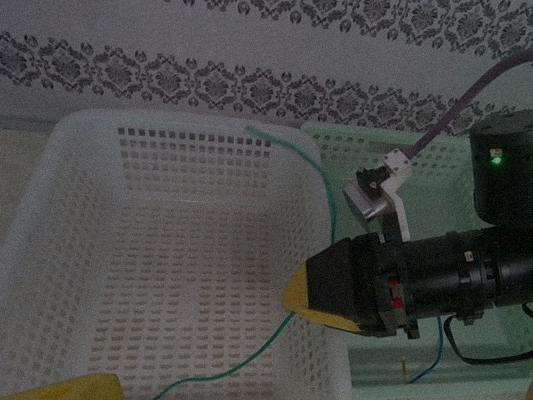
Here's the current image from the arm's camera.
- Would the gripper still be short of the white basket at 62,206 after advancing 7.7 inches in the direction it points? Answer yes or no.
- yes
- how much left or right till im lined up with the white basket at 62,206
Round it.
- 10 inches left
